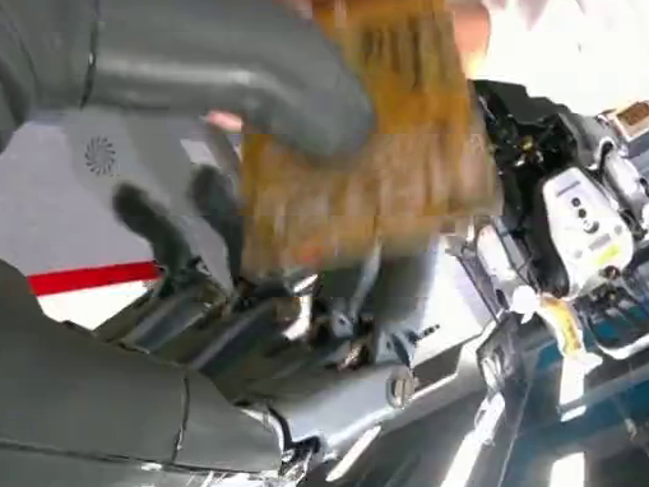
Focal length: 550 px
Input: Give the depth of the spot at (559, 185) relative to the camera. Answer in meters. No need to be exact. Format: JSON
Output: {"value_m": 1.8}
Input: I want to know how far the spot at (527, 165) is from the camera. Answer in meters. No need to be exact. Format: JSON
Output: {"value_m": 1.9}
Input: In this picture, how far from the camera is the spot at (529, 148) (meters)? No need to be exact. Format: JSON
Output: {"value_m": 1.9}
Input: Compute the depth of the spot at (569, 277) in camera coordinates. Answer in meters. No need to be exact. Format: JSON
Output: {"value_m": 1.7}
